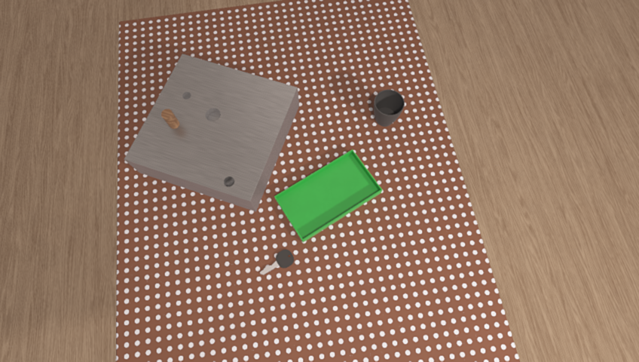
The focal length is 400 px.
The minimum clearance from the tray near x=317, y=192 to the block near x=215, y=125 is 2.1 cm.
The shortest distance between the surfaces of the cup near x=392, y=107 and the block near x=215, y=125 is 12.3 cm.
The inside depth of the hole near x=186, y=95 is 1.0 cm.
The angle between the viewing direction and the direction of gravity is 20°.
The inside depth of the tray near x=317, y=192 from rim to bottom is 1.3 cm.
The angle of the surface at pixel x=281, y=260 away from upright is 89°.
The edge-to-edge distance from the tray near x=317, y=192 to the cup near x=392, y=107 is 6.5 cm.
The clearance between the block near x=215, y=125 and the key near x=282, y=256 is 7.4 cm.
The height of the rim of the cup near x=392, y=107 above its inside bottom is 4.3 cm.
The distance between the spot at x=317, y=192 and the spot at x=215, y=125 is 18.8 cm.
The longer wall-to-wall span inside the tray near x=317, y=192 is 14.2 cm.
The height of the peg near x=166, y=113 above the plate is 3.2 cm.
